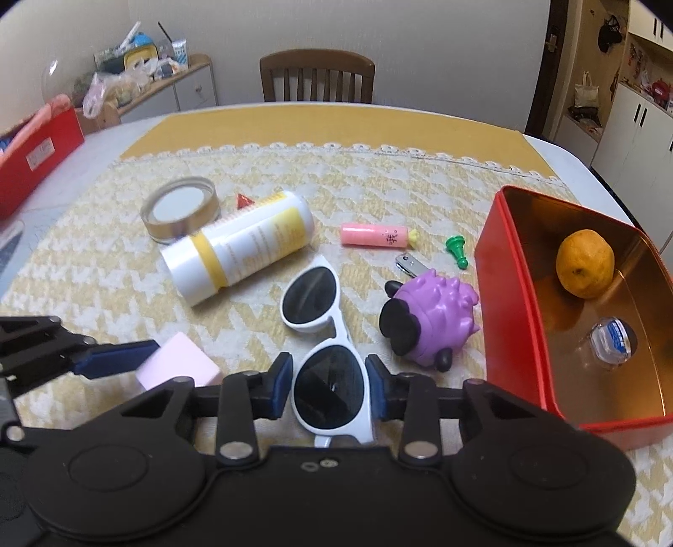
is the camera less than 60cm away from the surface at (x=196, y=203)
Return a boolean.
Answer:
true
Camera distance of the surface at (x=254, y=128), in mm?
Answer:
411
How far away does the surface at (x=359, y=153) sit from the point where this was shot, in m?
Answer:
0.349
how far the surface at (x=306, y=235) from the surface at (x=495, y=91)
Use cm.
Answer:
119.9
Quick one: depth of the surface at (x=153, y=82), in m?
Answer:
0.740
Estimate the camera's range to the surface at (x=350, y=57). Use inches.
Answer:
31.6
